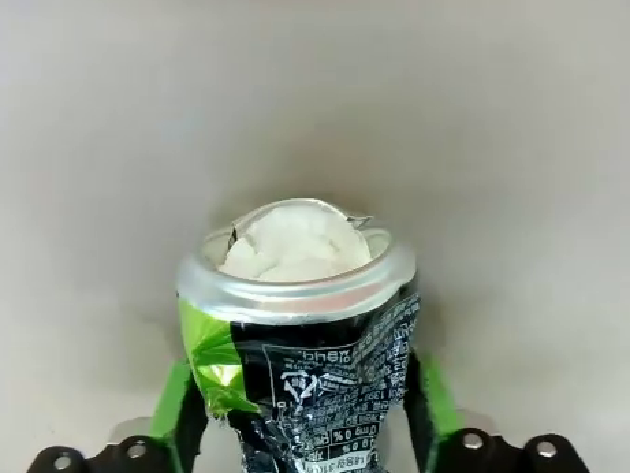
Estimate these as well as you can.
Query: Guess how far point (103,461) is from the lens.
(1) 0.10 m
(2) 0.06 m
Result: 1
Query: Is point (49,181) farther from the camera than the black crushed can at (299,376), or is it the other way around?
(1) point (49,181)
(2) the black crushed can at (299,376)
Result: 1
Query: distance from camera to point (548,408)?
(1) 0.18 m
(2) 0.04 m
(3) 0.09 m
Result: 1
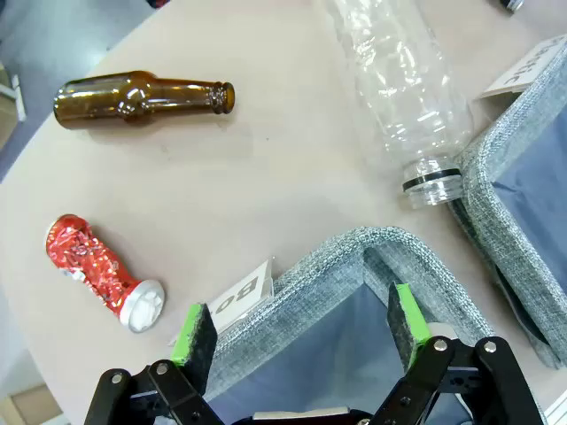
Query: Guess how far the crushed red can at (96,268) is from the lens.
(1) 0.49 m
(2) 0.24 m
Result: 2
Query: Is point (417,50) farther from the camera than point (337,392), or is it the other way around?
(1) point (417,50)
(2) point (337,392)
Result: 2
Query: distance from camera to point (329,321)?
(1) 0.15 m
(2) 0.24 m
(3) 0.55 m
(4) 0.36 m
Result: 2
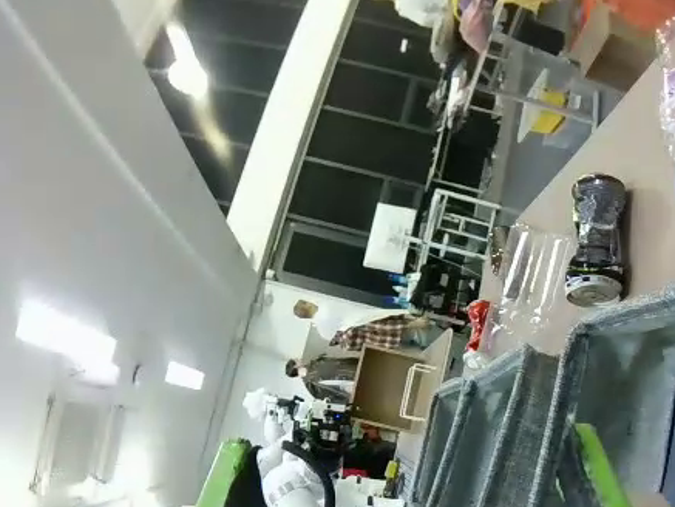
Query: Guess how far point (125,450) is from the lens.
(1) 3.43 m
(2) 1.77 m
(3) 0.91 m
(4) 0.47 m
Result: 1
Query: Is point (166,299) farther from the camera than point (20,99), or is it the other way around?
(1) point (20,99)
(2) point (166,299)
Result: 2
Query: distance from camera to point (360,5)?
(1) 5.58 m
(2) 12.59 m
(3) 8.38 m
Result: 1
